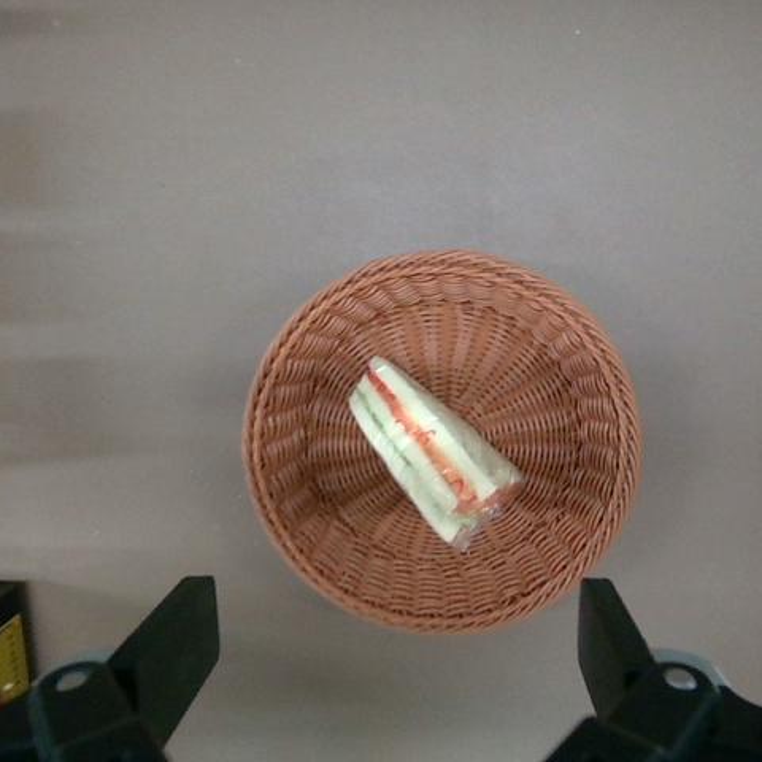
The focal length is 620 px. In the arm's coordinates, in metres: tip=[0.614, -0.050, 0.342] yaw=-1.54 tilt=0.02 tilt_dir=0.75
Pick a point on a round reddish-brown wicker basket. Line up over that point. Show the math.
Round reddish-brown wicker basket: at (481, 329)
Spot straight below the gripper: (433, 408)
Error right in the image ≈ 0.037 m
Error up in the image ≈ 0.050 m
Image right, in the arm's axes = (cos(yaw), sin(yaw)) = (cos(-1.54), sin(-1.54)) = (0.031, -1.000)
Image up, in the arm's axes = (-sin(yaw), cos(yaw)) = (1.000, 0.031)
Move = error right · image right + error up · image up = 0.037 · (0.031, -1.000) + 0.050 · (1.000, 0.031) = (0.051, -0.035) m
Goal = tip + move = (0.614, -0.050) + (0.051, -0.035) = (0.665, -0.085) m
Length of the move = √(0.051² + (-0.035)²) = 0.062 m
Already lined up (within 0.02 m)? 0.062 ≥ 0.02, so no
